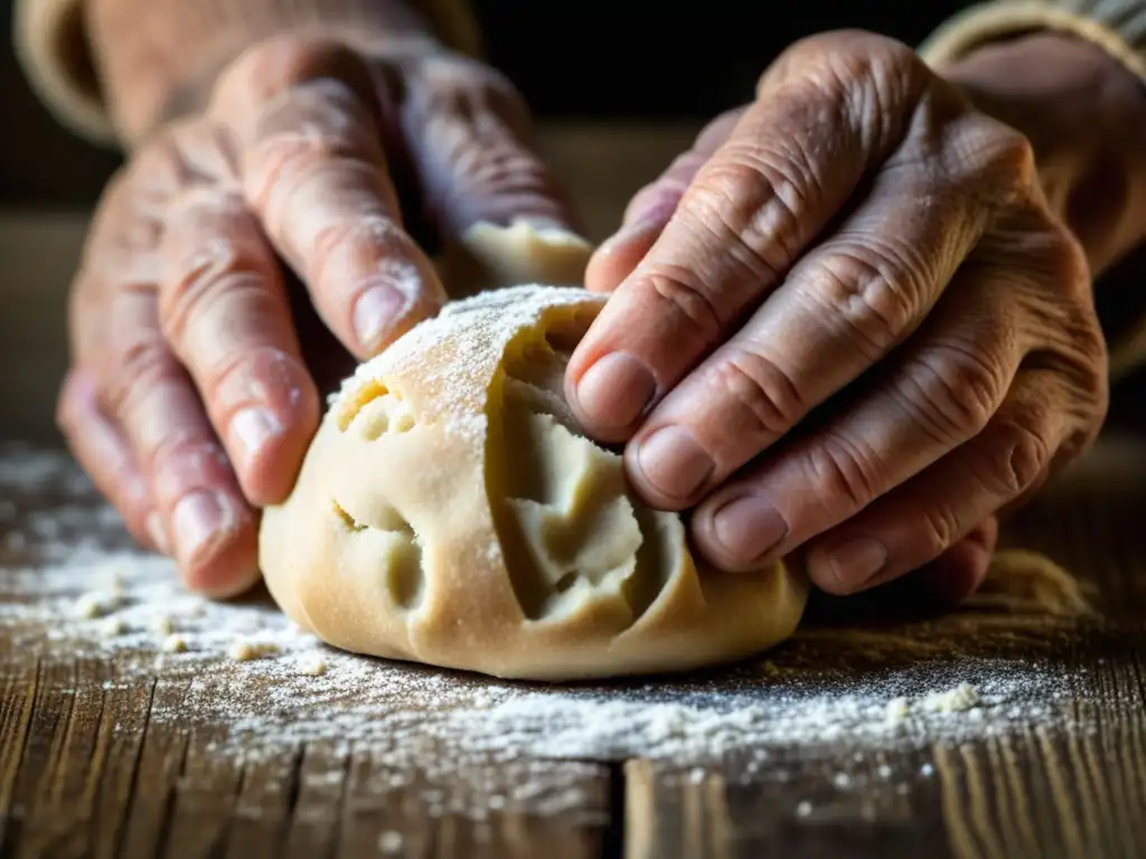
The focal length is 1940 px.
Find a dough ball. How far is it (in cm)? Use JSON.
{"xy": [498, 520], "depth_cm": 40.3}
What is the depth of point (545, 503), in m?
0.409
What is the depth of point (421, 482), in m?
0.405
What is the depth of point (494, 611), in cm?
39.7
